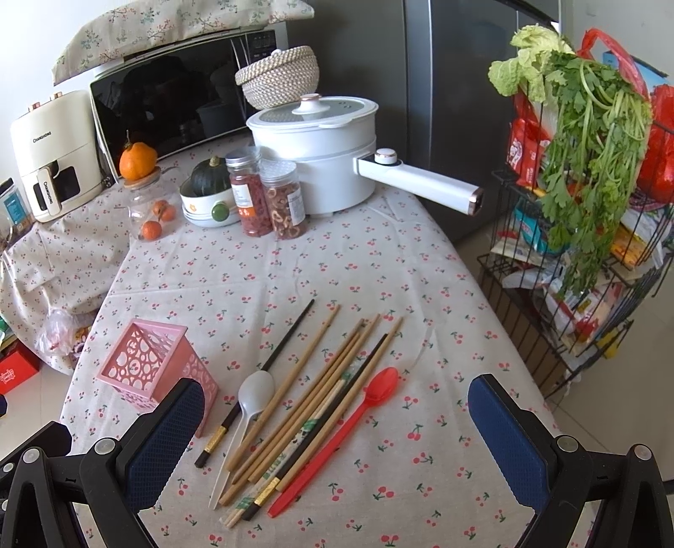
Q: Give a pixel on a white spoon, and its distance along the optical axis in millimeters.
A: <253, 401>, 292mm
Q: distance camera point <326, 463>
Measure in millimeters. A rough figure will do.
A: 252mm
